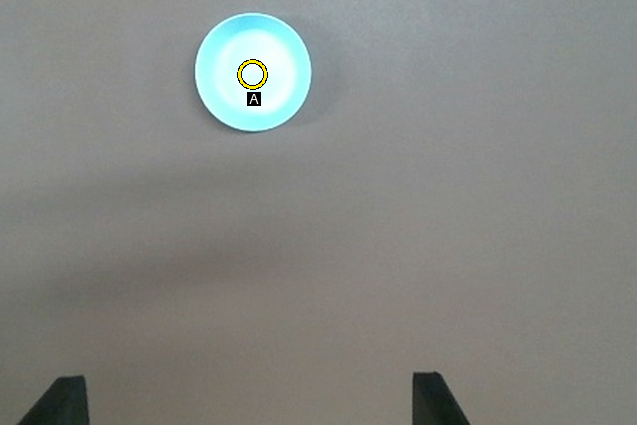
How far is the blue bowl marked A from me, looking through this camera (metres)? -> 0.604 m
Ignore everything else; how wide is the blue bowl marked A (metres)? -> 0.122 m
